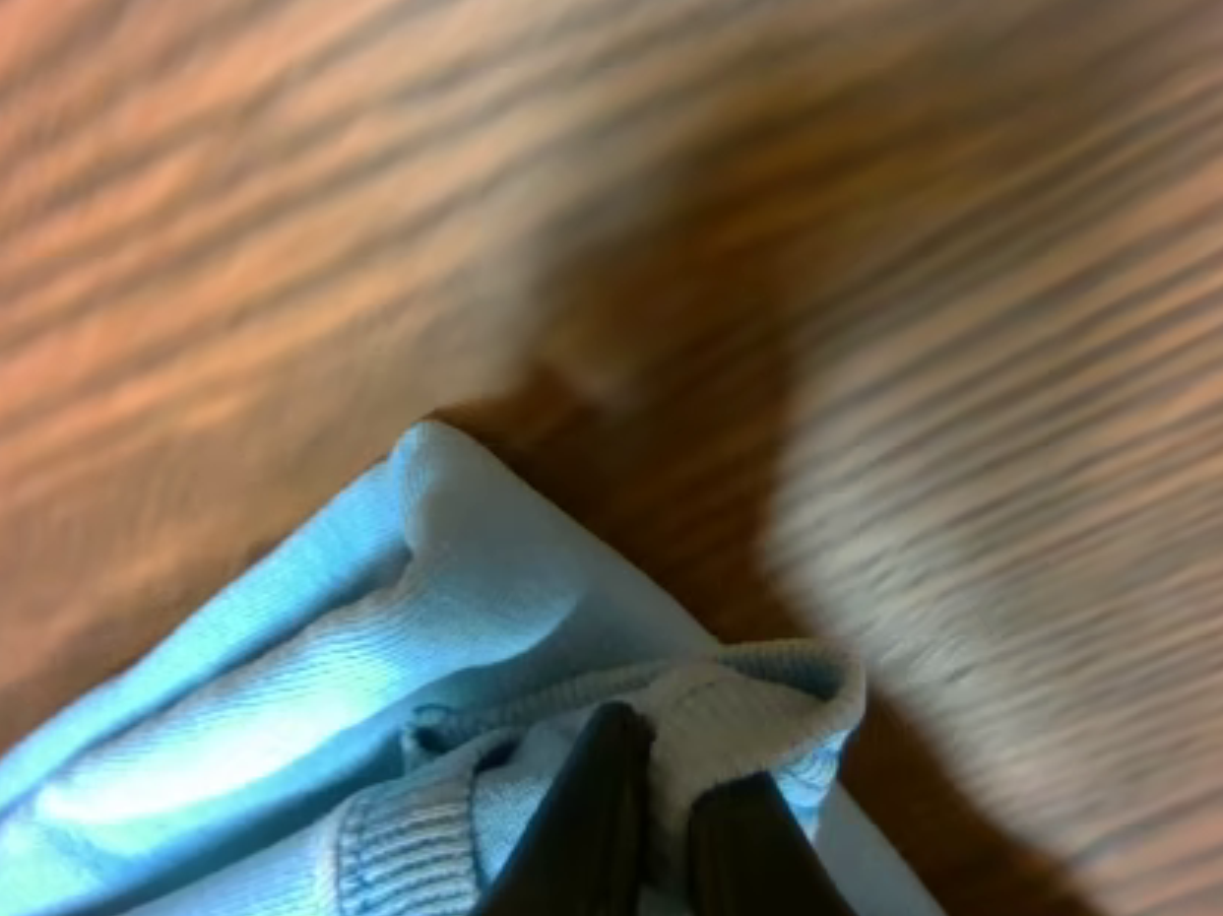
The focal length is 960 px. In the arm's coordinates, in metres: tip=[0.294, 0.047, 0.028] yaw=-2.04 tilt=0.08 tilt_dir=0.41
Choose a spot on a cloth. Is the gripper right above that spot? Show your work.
Cloth: pixel (279, 790)
Going straight down, the gripper lands at: (677, 585)
Error right in the image: about -0.053 m
Error up in the image: about -0.028 m
Image right, in the arm's axes = (cos(yaw), sin(yaw)) = (cos(-2.04), sin(-2.04)) = (-0.452, -0.892)
Image up, in the arm's axes = (-sin(yaw), cos(yaw)) = (0.892, -0.452)
Move = error right * image right + error up * image up = -0.053 * (-0.452, -0.892) + (-0.028) * (0.892, -0.452) = (-0.001, 0.060) m
New position = tip + move = (0.294, 0.047) + (-0.001, 0.060) = (0.293, 0.107) m
Distance to move = sqrt((-0.001)^2 + 0.060^2) = 0.060 m
Lined up (within 0.02 m)? 0.060 >= 0.02, so no
